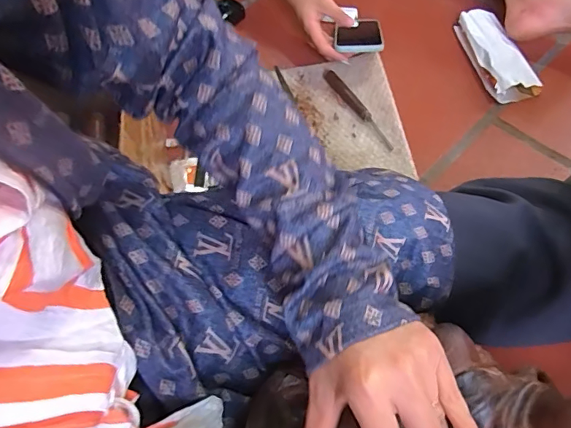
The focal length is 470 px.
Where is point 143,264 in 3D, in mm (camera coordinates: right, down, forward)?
(-99, 36, 366)

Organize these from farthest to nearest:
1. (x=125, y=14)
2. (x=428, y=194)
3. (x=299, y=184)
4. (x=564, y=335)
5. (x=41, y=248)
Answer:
(x=564, y=335)
(x=428, y=194)
(x=299, y=184)
(x=125, y=14)
(x=41, y=248)

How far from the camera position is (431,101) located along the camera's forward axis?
0.759 m

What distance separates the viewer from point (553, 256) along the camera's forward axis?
43.6 cm

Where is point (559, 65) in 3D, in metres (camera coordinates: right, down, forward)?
(0.469, -0.255, 0.722)

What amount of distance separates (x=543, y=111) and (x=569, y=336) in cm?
38.5

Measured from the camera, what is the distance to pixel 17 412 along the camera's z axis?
25.8cm

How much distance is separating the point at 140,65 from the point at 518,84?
60.3cm

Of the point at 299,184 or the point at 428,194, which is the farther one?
the point at 428,194

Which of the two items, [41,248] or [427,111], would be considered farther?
[427,111]

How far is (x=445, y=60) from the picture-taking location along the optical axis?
2.578ft

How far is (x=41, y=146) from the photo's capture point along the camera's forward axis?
0.834 ft

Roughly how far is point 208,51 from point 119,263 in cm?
16.4

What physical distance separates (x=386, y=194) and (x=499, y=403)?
0.196 m

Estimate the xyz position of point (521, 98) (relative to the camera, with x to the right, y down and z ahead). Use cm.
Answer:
(38.7, -19.0, 70.2)

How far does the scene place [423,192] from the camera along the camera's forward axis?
0.418 metres

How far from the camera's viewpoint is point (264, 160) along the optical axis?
32.1 cm

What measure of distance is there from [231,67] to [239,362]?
22.5 cm

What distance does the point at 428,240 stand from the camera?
1.299 feet

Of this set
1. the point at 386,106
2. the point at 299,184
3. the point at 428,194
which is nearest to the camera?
the point at 299,184

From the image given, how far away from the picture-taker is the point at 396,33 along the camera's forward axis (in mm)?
854

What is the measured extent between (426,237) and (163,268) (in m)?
0.214

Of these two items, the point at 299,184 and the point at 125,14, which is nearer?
the point at 125,14
